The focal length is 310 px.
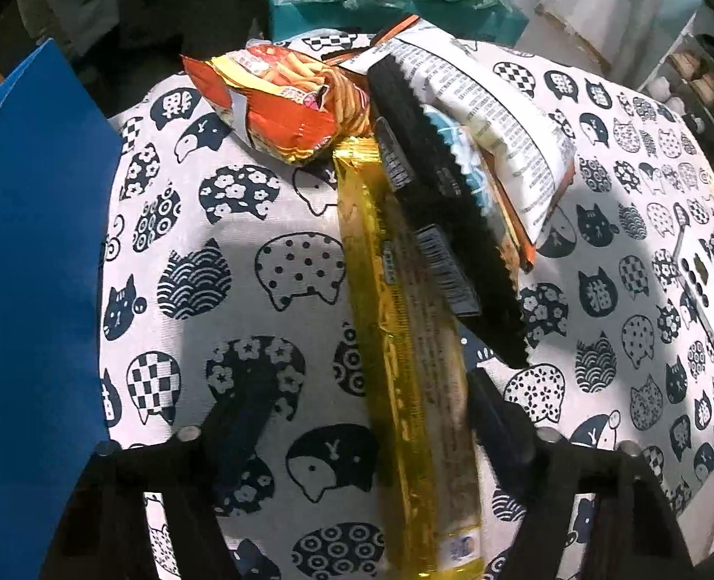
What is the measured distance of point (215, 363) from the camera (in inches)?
4.68

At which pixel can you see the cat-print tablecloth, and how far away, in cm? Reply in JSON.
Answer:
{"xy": [246, 270], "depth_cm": 13.3}

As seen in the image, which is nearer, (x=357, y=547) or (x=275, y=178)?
(x=357, y=547)

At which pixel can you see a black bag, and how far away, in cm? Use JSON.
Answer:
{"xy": [440, 229], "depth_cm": 8.4}

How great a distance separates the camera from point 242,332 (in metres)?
0.12

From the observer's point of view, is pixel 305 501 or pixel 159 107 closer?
pixel 305 501

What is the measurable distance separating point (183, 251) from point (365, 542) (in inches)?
6.25

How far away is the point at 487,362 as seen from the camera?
14.2 centimetres

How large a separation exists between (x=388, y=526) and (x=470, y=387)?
0.239 ft

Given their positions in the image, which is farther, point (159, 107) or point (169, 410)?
point (159, 107)

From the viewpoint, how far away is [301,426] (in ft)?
0.39

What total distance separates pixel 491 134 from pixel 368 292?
89mm

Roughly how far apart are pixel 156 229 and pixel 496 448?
0.578ft

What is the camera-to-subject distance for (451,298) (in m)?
0.09

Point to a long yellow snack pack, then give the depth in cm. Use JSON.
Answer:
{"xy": [410, 352], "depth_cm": 10.5}

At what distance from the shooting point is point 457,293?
0.294 ft

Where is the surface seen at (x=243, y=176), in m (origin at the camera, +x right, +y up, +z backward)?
(-0.058, 0.058, -0.145)

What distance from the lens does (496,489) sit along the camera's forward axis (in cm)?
12.0

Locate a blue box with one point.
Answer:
[28,275]

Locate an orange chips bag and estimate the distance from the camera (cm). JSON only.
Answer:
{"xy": [276, 106], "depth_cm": 9.9}

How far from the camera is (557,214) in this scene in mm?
170

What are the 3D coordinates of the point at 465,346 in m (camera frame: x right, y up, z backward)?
(0.052, -0.027, -0.142)
